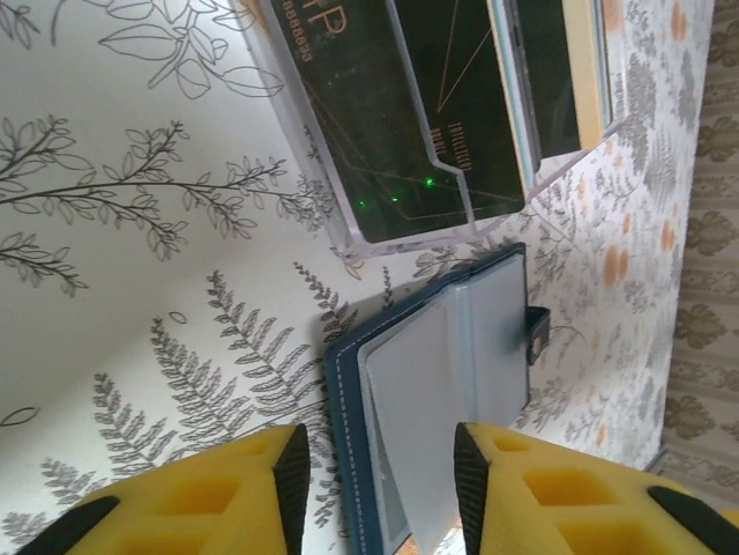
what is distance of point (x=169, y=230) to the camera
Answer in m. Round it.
Roughly 0.12 m.
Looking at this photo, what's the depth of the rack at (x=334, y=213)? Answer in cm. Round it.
It's about 15 cm away.
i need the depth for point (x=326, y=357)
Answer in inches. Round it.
Roughly 6 in from the viewpoint.
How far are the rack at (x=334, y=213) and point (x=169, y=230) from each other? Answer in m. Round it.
They're about 0.06 m apart.
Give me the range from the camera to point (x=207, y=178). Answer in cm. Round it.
Point (x=207, y=178) sits about 12 cm away.
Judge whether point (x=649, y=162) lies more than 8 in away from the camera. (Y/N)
Y.
